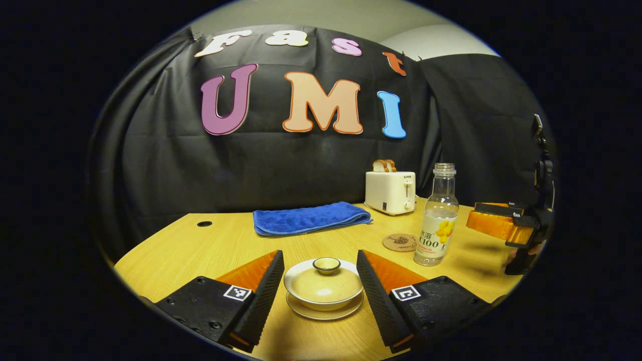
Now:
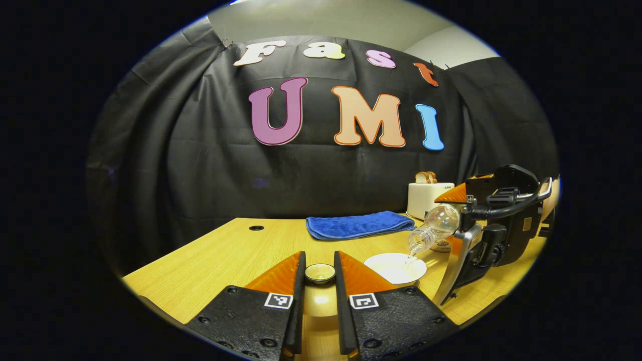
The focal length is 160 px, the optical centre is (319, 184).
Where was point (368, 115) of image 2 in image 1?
[322, 101]
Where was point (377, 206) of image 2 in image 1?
[332, 196]
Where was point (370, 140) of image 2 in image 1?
[323, 127]
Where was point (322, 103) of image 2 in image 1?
[274, 89]
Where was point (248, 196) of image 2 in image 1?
[197, 191]
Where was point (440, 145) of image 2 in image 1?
[402, 133]
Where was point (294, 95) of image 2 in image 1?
[242, 82]
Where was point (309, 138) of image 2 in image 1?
[257, 125]
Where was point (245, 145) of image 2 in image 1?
[193, 136]
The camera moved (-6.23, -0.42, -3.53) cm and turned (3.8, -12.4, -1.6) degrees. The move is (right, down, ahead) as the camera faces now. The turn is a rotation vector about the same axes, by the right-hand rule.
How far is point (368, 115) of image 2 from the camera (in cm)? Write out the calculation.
Match in image 1: (322, 101)
Lens distortion: too large to triangulate
Depth by eye ≈ 60.5 cm
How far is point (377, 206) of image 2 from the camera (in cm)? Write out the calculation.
Match in image 1: (332, 196)
Lens distortion: small
Without the rotation = (332, 196) rotated by (-3.8, 12.4, 1.6) degrees = (368, 208)
Disparity in x = 368 − 377 = -9 px, too small to triangulate
Depth by eye ≈ 63.7 cm
